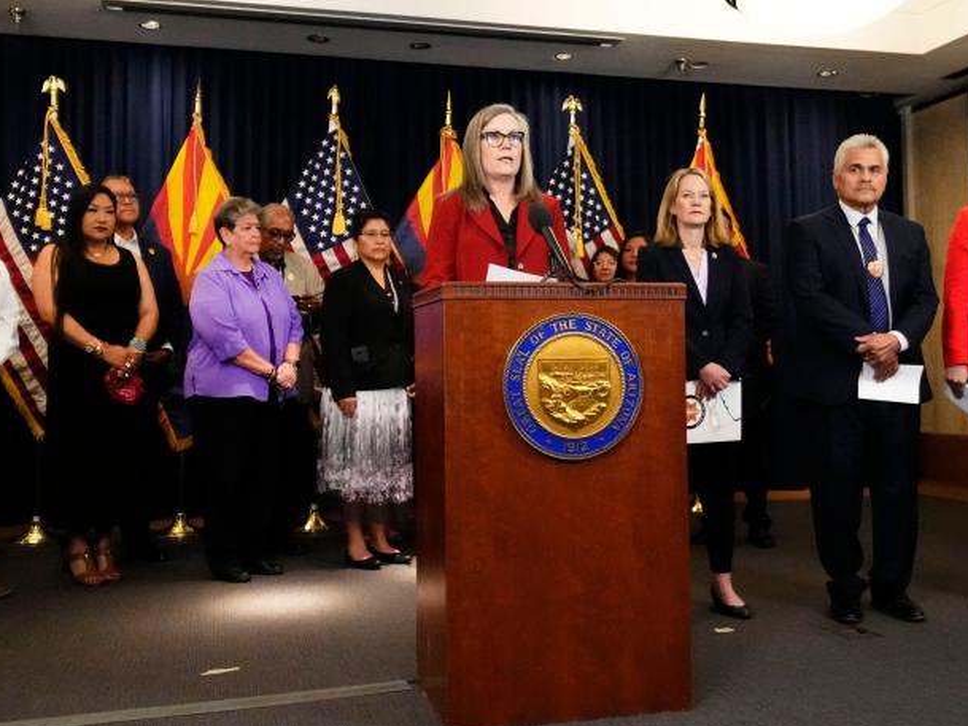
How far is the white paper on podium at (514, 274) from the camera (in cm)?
225.6
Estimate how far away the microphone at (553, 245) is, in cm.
215.0
